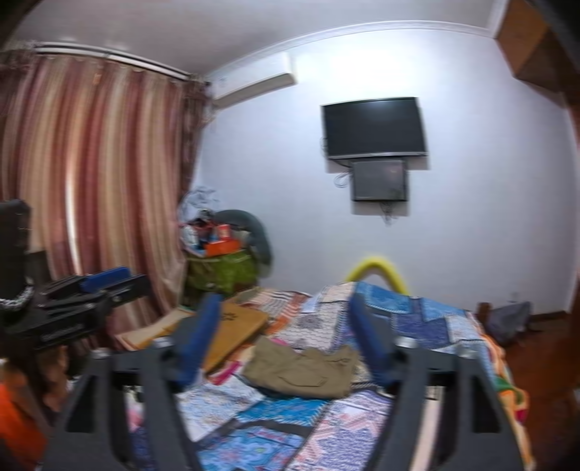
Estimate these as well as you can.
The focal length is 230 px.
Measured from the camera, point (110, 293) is 133 mm away.
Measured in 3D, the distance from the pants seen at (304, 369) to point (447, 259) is 1389 mm.
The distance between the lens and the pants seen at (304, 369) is 510 mm.
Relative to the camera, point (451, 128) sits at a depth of 1180 mm.
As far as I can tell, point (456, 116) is 1140 mm from the camera.
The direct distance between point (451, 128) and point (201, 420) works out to 1974 mm.
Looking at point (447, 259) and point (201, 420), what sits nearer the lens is point (201, 420).
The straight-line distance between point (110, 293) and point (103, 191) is 1616 mm.
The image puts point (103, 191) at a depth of 1182 mm.
